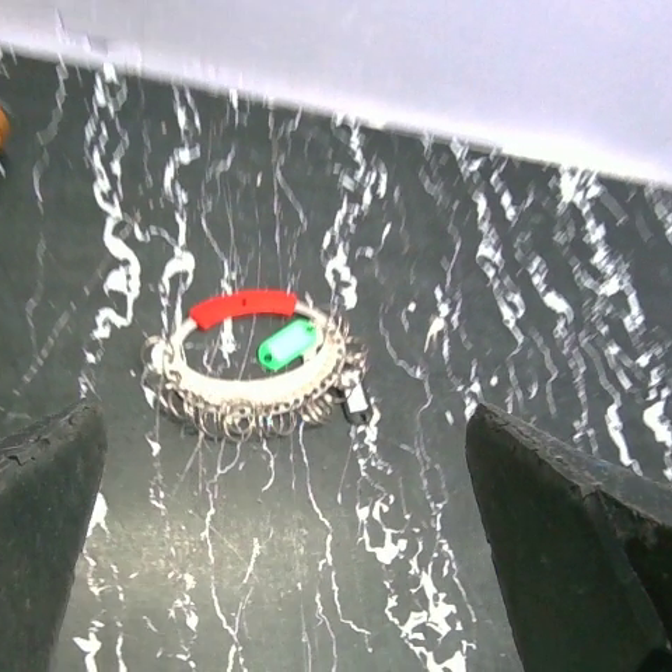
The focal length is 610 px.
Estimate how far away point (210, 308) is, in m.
0.430
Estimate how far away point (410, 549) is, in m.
0.410
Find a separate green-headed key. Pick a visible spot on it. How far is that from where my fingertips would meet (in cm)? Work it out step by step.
Where the fingertips would meet: pixel (284, 414), depth ≈ 14.9 cm
Separate green-headed key: pixel (294, 339), depth ≈ 44.3 cm
Ahead = object depth − fingertip depth = 44.3 − 14.9 = 29.4 cm
Right of the fingertips ≈ 0.3 cm
Down from the fingertips ≈ -1.9 cm
Straight-line distance = √(ahead² + right² + down²) = √(29.4² + 0.3² + (-1.9)²) = 29.5 cm
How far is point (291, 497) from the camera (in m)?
0.397
